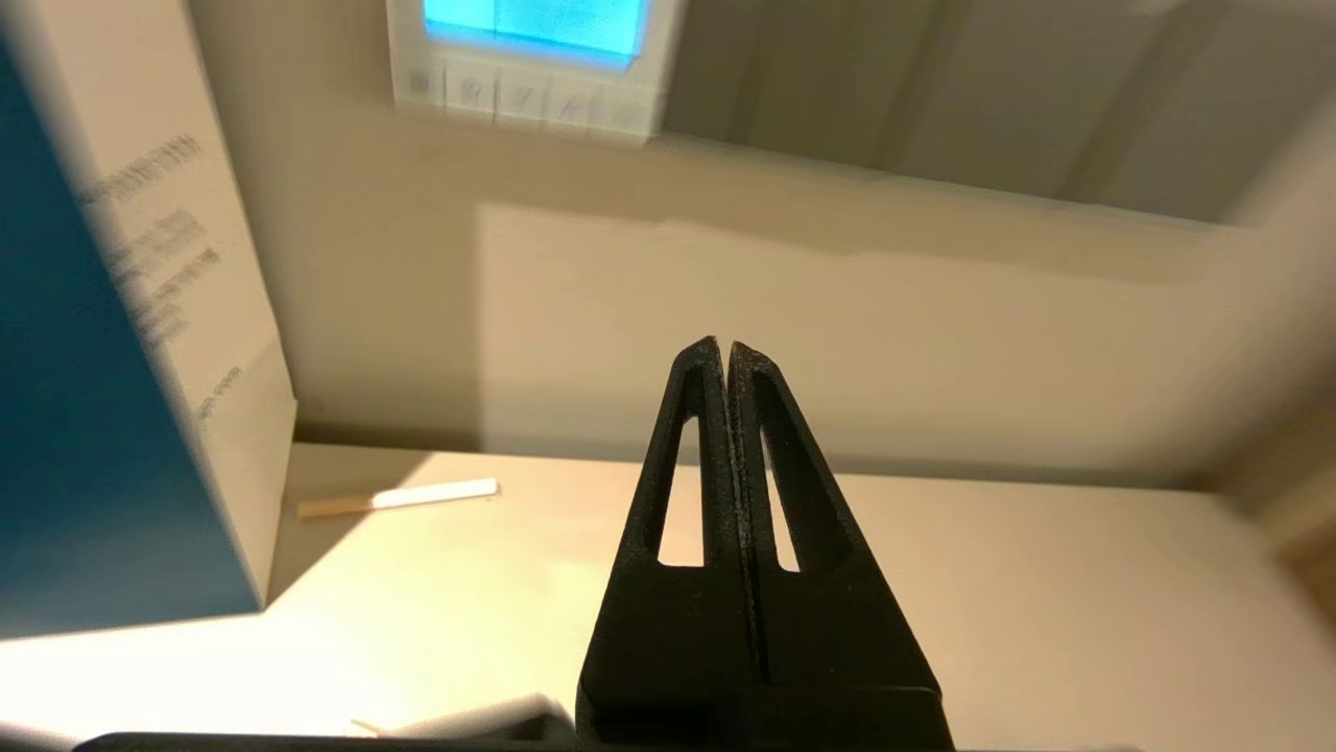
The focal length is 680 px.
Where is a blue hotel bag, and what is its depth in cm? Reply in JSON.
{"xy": [104, 346], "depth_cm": 17.0}
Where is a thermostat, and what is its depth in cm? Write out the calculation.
Position in the image: (535, 47)
Endpoints: (392, 71), (670, 71)
Size in pixels = 670 - 392 = 278 px
Real size ≈ 9.0 cm
Depth = focal length · real size / size in pixels = 680 · 9.0 / 278 = 22.0 cm
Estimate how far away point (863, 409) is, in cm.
39.5
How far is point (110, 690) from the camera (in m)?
0.242
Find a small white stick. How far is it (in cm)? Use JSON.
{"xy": [418, 497], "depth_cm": 31.7}
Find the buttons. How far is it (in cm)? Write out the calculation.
Position in the image: (523, 99)
Endpoints: (518, 125), (524, 71)
Size in pixels = √((524 - 518)² + (125 - 71)²) = 54 px
Real size ≈ 1.7 cm
Depth = focal length · real size / size in pixels = 680 · 1.7 / 54 = 21.4 cm
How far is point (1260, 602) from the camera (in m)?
0.384
